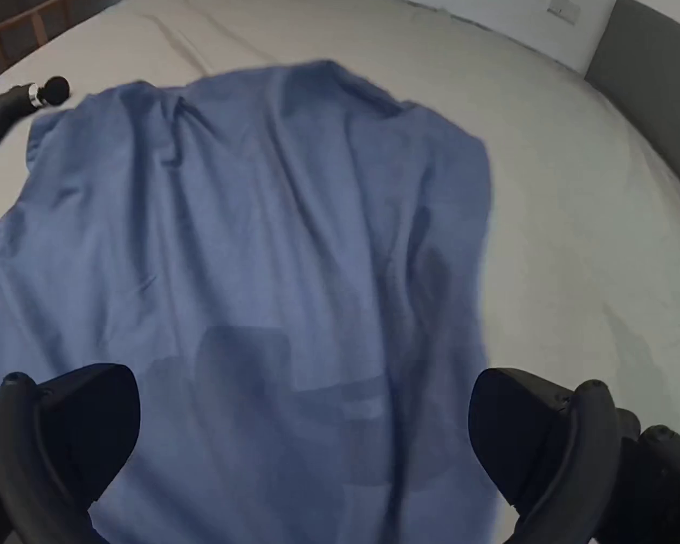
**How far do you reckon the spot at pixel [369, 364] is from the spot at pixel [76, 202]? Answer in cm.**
Somewhere around 26.9 centimetres.

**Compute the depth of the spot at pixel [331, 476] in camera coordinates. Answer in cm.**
Maybe 15.3 centimetres.

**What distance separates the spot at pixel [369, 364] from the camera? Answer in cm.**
Roughly 18.9 centimetres from the viewpoint.

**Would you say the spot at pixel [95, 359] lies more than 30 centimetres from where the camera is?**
No

